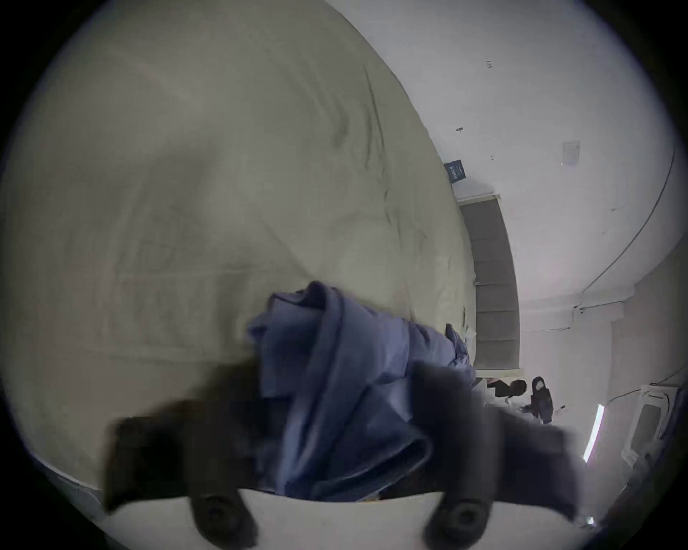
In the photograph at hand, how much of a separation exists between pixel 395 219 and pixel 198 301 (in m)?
0.24

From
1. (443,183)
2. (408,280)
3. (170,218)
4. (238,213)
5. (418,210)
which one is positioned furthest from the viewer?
(443,183)

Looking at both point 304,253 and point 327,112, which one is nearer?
point 304,253

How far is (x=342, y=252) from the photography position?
162 millimetres

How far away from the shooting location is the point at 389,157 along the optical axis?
0.878 feet

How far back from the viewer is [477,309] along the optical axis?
3.240 ft

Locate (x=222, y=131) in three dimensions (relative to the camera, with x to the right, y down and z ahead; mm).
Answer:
(-71, -84, 85)

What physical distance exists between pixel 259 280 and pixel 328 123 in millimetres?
161

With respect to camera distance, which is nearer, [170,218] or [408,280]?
[170,218]

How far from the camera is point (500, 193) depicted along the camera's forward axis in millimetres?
1149

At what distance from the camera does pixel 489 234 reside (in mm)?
1083

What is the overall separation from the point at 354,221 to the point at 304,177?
63 mm

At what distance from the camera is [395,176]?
0.903 ft

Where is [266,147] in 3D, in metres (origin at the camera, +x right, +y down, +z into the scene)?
(-0.050, -0.083, 0.109)

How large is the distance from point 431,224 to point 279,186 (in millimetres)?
382

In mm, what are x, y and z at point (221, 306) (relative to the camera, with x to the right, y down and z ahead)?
(-59, 15, 86)

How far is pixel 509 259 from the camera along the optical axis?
958mm

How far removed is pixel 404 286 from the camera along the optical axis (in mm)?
254

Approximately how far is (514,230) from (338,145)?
2.10 meters

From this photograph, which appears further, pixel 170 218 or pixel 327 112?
pixel 327 112

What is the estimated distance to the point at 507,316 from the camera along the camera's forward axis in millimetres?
871

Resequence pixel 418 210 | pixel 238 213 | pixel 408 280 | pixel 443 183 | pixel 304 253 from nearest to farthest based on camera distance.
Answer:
pixel 238 213, pixel 304 253, pixel 408 280, pixel 418 210, pixel 443 183

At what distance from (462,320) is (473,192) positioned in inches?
41.60
